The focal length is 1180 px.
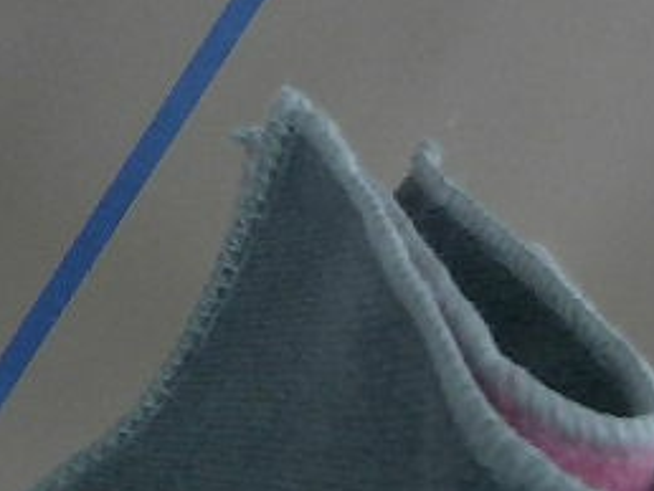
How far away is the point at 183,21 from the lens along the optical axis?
1.266 feet

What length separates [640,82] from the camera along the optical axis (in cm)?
45.5

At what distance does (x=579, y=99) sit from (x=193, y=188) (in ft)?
0.501

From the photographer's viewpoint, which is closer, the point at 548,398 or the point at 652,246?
the point at 548,398

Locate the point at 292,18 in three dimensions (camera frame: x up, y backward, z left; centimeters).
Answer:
(7.7, -39.7, 1.2)

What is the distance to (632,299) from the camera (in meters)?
0.505

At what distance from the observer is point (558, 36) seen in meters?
0.434

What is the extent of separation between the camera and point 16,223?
0.399 meters

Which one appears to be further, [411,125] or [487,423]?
[411,125]

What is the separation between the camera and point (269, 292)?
0.200 m

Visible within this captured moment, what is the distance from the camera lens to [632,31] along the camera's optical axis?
0.443m

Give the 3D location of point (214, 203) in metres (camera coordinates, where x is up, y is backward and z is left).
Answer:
(0.015, -0.419, 0.039)

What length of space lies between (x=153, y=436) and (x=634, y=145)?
0.298 meters

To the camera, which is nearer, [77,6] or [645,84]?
[77,6]

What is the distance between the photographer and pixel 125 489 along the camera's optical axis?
22.7 centimetres

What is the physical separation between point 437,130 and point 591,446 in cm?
30.3

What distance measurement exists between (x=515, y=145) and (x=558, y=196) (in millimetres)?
33

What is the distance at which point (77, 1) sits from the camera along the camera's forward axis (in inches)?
14.64

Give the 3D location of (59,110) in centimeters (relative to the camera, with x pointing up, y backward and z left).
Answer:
(4.4, -38.6, 8.5)

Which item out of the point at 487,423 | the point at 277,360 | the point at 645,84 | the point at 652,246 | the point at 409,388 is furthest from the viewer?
the point at 652,246

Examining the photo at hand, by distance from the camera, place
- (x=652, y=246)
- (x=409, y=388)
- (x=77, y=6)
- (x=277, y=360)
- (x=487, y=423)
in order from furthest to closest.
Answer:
(x=652, y=246) → (x=77, y=6) → (x=277, y=360) → (x=409, y=388) → (x=487, y=423)

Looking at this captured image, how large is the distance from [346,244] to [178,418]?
2.31 inches

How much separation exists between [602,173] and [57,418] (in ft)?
0.746
